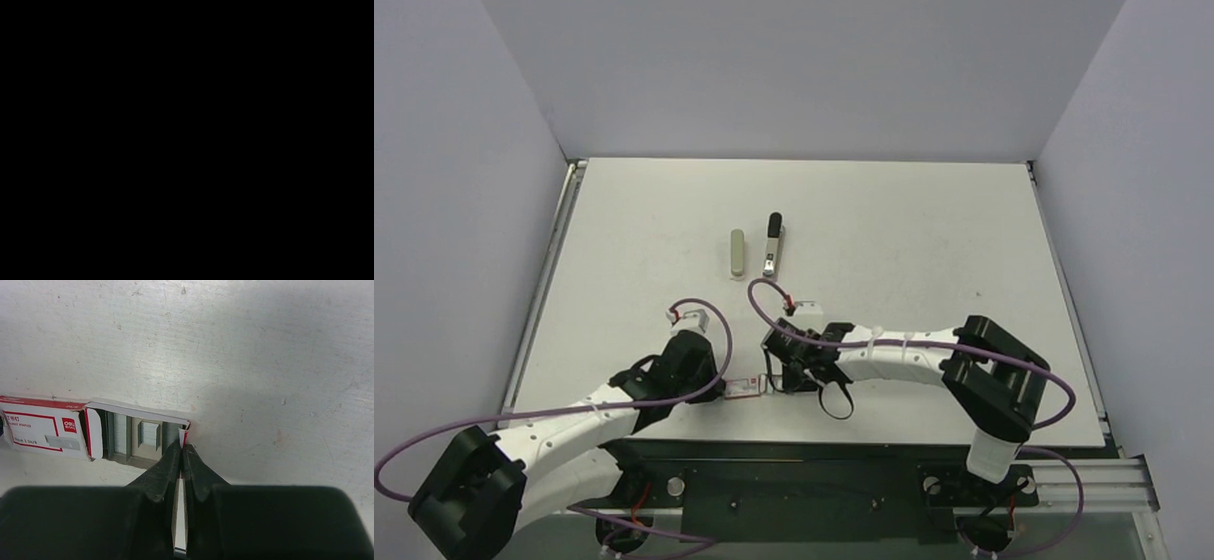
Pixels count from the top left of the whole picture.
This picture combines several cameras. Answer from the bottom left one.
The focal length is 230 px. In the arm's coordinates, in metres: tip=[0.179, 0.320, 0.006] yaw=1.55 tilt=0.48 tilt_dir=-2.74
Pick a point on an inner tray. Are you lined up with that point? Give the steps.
Inner tray: at (137, 439)
Spot straight below the gripper: (181, 446)
Error right in the picture ≈ -0.029 m
Error up in the picture ≈ 0.004 m
Picture right, in the arm's axes = (cos(yaw), sin(yaw)) = (cos(1.55), sin(1.55)) = (0.021, 1.000)
Picture up, in the arm's axes = (-sin(yaw), cos(yaw)) = (-1.000, 0.021)
Move = error right × picture right + error up × picture up = -0.029 × (0.021, 1.000) + 0.004 × (-1.000, 0.021) = (-0.005, -0.029) m
Goal = tip + move = (0.179, 0.320) + (-0.005, -0.029) = (0.174, 0.291) m
Distance to move = √((-0.005)² + (-0.029)²) = 0.029 m
Lined up (within 0.02 m)? 0.029 ≥ 0.02, so no
